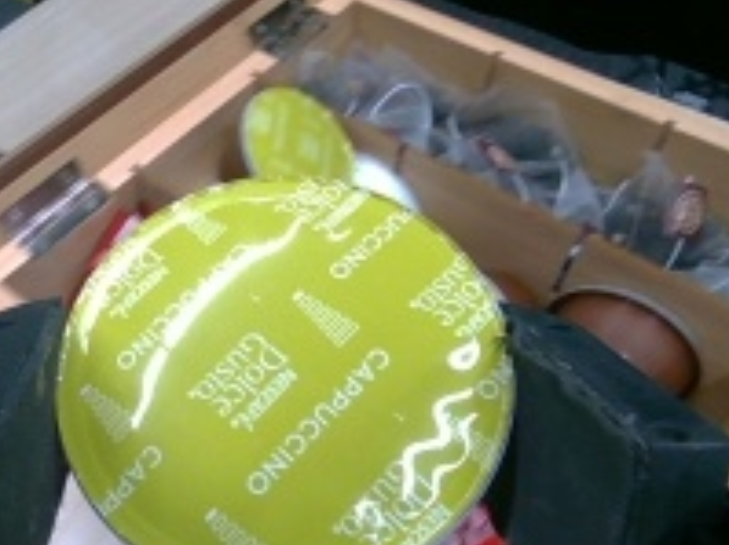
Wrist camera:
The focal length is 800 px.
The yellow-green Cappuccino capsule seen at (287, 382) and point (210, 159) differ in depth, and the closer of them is the yellow-green Cappuccino capsule seen at (287, 382).
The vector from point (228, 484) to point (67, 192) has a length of 22 centimeters.
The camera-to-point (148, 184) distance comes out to 29 centimeters.
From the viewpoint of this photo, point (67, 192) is 27 centimeters away.
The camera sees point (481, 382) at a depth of 9 centimeters.
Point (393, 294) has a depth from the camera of 9 centimeters.
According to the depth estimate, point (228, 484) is 8 centimeters from the camera.
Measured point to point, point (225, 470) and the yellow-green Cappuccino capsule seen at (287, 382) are 1 centimeter apart.
